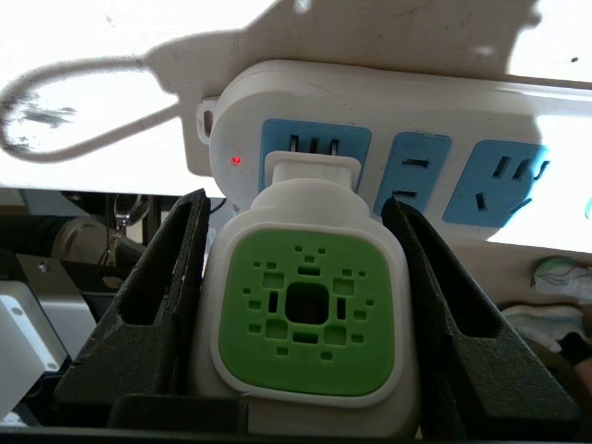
### In this picture, how far from the camera is the power strip located at (419,111)? Roughly is fine.
Its depth is about 0.12 metres.

### Give the depth of the spot at pixel (357,90) relative to the camera. Roughly is fine.
Roughly 0.12 metres from the viewpoint.

### Is the spot at pixel (152,374) or the spot at pixel (385,184) the nearer one?
The spot at pixel (152,374) is closer.

### How far are the power strip located at (419,111) and the spot at pixel (385,184) from each other? Roughly is fine.
I get 0.03 metres.

### Is the spot at pixel (504,378) nearer the camera than the spot at pixel (591,40), or is it the reverse?
Should be the spot at pixel (504,378).

